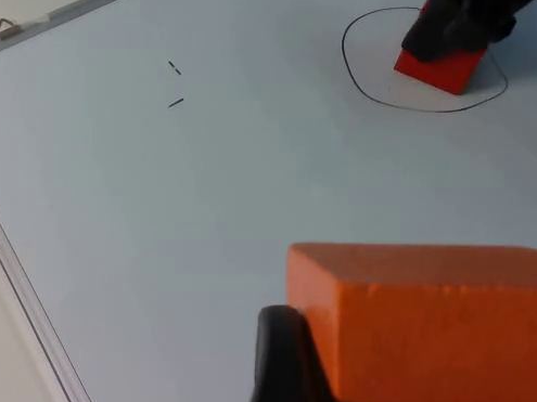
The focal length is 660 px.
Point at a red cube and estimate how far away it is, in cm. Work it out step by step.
Pixel: (440, 67)
Endpoints: (400, 73), (473, 72)
Span in pixels = √((473 - 400)² + (73 - 72)²) = 73 px
Physical span ≈ 5.0 cm
Distance from the camera = focal length × physical span / span in pixels = 660 × 5.0 / 73 = 45.2 cm
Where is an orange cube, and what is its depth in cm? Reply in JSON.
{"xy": [420, 327], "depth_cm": 9.2}
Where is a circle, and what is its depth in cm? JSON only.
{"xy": [355, 67], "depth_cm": 50.1}
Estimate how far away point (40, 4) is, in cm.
56.5
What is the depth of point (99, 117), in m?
0.486
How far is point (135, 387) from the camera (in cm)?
37.8
